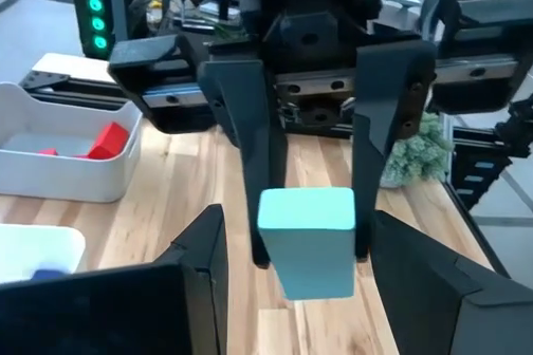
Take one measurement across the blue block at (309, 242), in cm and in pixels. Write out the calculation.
True size ≈ 2.8 cm
Endpoints: (264, 244), (353, 242)
Apparent size = sqrt((353 - 264)^2 + (244 - 242)^2) = 89 px
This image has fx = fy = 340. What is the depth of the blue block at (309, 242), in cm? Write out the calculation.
Distance = focal length * true size / apparent size = 340 * 2.8 / 89 = 10.7 cm
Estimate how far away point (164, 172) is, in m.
0.514
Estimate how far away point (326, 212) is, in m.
0.104
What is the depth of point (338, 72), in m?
0.155
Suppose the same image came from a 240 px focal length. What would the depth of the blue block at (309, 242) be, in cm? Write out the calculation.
Distance = focal length * true size / apparent size = 240 * 2.8 / 89 = 7.6 cm
